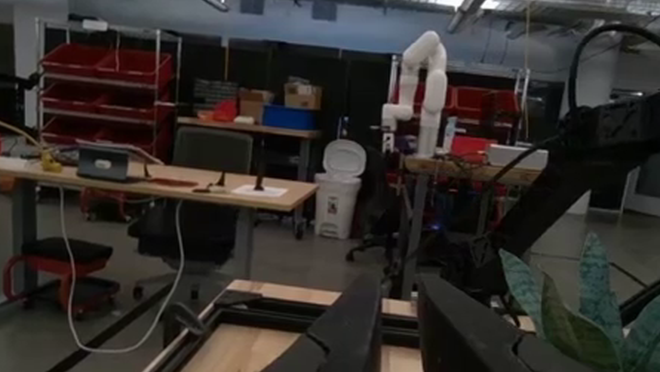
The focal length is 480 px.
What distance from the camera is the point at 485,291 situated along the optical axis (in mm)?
623

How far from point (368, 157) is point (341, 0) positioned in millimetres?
2039

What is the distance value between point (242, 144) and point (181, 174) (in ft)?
1.78

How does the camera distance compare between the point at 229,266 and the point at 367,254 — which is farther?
the point at 367,254

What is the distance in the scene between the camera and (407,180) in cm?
252.1

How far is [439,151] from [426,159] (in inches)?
11.06

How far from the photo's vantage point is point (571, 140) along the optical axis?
452mm

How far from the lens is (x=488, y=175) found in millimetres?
2210

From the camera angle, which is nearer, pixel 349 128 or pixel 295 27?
pixel 349 128

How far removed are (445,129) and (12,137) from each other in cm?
232.9

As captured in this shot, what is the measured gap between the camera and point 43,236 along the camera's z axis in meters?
2.93

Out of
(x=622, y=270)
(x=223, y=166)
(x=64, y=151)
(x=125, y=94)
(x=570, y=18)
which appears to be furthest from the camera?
(x=570, y=18)

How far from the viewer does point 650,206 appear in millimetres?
5423

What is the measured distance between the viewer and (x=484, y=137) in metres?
3.51

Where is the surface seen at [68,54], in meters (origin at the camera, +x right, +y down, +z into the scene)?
(-2.214, -1.115, 4.254)

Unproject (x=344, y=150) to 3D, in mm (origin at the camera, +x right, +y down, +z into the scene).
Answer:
(123, -282, 3896)

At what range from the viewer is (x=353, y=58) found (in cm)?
432.8

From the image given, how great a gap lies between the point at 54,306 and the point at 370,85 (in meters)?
2.93

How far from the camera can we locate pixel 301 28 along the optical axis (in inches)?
200.94

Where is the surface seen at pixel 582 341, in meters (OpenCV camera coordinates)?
(0.172, 0.106, 0.310)

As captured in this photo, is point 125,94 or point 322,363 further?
point 125,94

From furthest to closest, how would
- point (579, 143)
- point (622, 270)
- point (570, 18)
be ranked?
point (570, 18) → point (622, 270) → point (579, 143)

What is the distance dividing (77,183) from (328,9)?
3702mm
